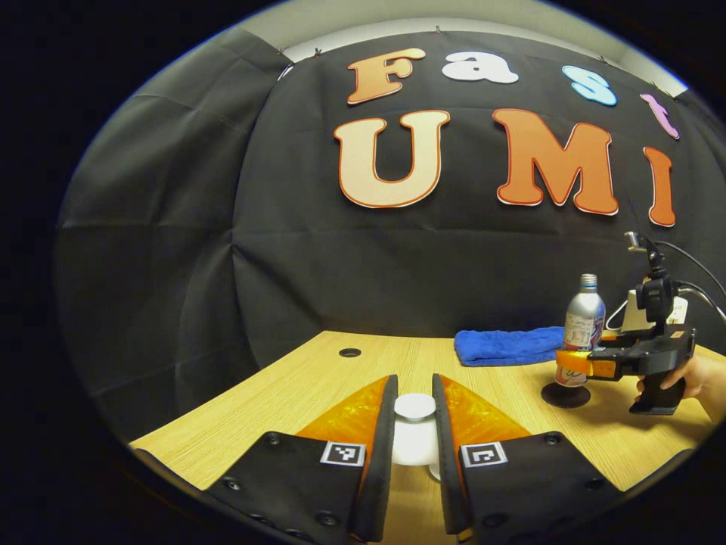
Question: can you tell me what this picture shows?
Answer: a gripper with orange-lined fingers is around a white object at a wooden table, while a hand on the right uses another gripper on a bottle, in front of a black backdrop with colorful letters spelling "fast umi".

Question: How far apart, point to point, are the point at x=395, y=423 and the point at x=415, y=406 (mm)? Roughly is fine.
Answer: Looks like 15 mm.

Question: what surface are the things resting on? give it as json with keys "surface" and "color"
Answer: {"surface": "table", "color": "light wood"}

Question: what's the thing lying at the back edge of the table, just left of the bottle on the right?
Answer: it's a folded blue cloth or towel.

